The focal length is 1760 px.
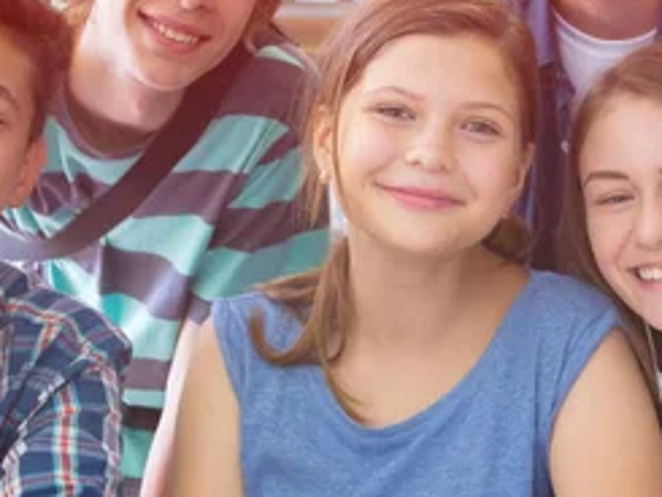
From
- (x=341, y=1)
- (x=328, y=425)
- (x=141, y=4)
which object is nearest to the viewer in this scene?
(x=328, y=425)

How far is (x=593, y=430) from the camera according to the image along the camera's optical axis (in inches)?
62.5

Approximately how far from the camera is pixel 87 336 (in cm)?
171

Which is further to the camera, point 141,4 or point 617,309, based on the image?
point 141,4

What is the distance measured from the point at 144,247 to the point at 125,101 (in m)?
0.18

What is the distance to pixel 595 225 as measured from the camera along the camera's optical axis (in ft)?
5.80

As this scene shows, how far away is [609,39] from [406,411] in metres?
0.67

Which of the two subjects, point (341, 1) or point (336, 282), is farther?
point (341, 1)

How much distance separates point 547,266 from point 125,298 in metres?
0.53

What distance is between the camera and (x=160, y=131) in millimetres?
2120

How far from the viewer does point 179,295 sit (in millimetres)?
2113

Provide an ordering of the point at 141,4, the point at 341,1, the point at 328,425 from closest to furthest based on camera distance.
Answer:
the point at 328,425 < the point at 141,4 < the point at 341,1

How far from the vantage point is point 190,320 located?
2134 millimetres

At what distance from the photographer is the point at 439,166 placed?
5.43ft

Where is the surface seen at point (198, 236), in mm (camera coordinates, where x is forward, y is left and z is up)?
(2109, 159, 15)

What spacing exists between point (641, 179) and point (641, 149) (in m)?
0.03

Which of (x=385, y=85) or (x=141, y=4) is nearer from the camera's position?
(x=385, y=85)

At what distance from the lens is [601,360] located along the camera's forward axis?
1.63 meters

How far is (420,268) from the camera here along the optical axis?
1.72 metres

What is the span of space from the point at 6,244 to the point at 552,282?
766mm

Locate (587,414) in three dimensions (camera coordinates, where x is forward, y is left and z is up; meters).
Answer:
(1.60, -0.23, -0.15)

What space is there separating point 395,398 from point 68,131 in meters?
0.65

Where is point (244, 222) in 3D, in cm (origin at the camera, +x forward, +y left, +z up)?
(213, 10, 3)
